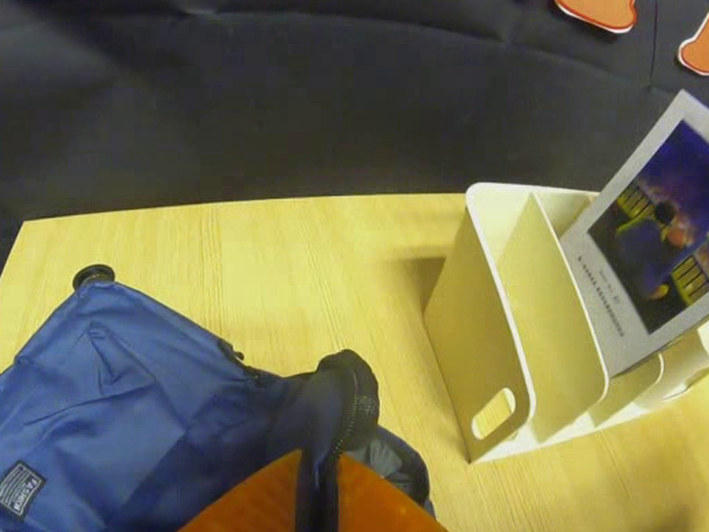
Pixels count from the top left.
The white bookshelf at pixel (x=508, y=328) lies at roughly 34.2 cm from the camera.
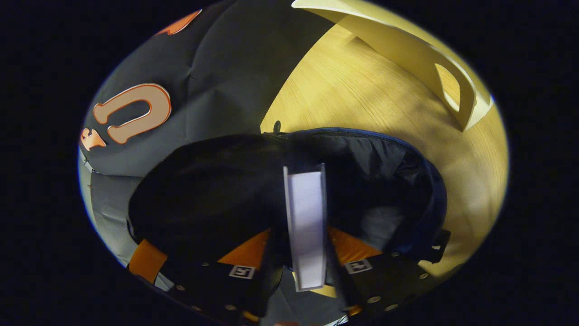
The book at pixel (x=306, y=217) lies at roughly 11.2 cm from the camera.
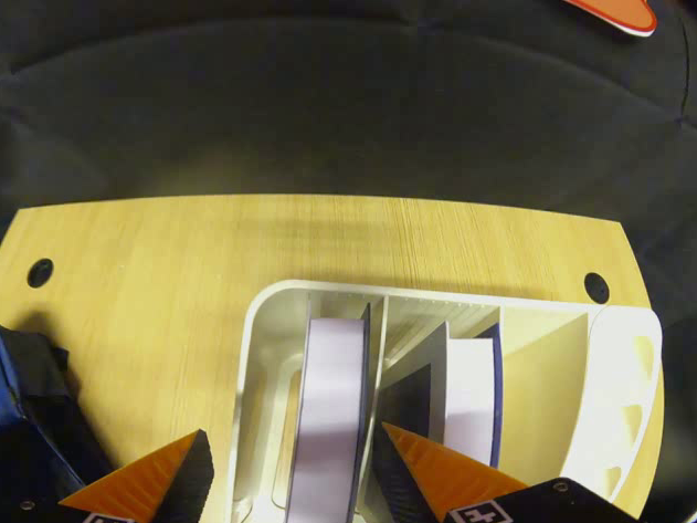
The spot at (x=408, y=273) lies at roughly 44.8 cm from the camera.
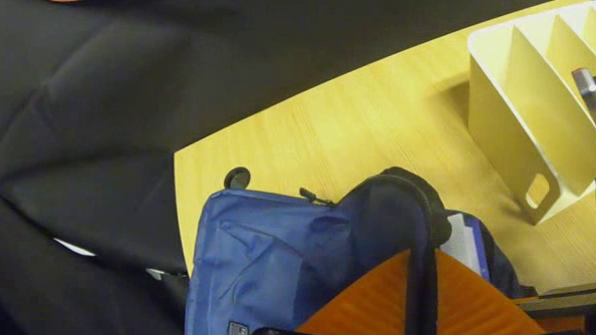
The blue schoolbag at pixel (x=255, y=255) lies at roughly 36.3 cm from the camera.
